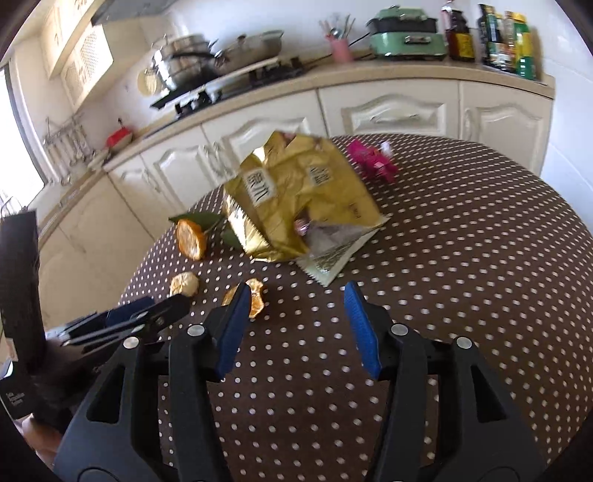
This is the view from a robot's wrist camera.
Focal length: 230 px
Any idea how far the spot at (440, 284) is from the spot at (142, 112) in cm? Answer in JSON.
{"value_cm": 192}
Depth estimate for the spot at (440, 284), please. I need it in cm. Answer in JSON.
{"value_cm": 13}
Need depth of the spot at (152, 274) from the camera. I need it in cm. Answer in JSON.
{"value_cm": 23}
Taking depth into account, what's the distance between the spot at (307, 407) and the spot at (152, 274) in cm? Answer in JSON.
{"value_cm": 23}
What's the z-distance of the spot at (231, 383) from the camera in cm? Answer in JSON.
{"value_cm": 12}
